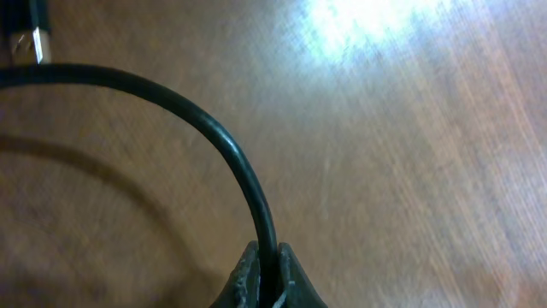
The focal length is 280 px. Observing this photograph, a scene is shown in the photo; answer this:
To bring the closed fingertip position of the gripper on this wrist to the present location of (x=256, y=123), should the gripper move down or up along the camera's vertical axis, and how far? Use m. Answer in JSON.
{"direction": "up", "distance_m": 0.049}

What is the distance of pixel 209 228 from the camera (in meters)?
0.131

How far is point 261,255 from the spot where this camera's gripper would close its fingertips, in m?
0.013

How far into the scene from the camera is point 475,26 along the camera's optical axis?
16.1 centimetres

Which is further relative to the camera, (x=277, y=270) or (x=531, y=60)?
(x=531, y=60)

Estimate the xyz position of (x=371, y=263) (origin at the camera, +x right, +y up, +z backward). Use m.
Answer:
(0.055, -0.060, -0.150)

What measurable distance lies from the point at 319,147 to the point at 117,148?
0.310ft

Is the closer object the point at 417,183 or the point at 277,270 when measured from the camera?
the point at 277,270

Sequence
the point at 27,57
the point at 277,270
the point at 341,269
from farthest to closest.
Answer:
the point at 341,269, the point at 27,57, the point at 277,270

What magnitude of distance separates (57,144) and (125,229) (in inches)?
1.81

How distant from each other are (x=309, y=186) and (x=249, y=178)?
6.6 centimetres

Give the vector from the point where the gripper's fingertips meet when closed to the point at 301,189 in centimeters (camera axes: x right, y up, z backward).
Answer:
(1.6, 1.7, -4.6)

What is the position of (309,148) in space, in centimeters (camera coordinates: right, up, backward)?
(2.0, 0.2, -14.1)

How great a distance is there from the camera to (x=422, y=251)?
6.19 inches

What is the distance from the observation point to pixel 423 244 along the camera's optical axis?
0.157 m

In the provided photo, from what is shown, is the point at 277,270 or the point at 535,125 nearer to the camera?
the point at 277,270

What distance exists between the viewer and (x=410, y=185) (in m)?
0.154

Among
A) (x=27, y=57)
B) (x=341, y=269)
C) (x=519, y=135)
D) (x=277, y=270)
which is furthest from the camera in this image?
(x=519, y=135)

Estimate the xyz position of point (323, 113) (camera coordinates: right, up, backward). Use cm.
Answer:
(2.7, 2.0, -14.2)

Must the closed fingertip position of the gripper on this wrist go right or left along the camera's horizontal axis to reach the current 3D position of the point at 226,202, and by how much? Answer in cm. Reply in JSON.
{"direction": "left", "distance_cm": 2.1}

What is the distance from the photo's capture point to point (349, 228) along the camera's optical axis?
14.7 cm

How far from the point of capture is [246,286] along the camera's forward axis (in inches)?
2.49

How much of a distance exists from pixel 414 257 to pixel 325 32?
132 millimetres

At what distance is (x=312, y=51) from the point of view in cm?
14.0

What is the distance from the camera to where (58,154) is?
116 mm

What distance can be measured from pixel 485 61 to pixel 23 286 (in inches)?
10.28
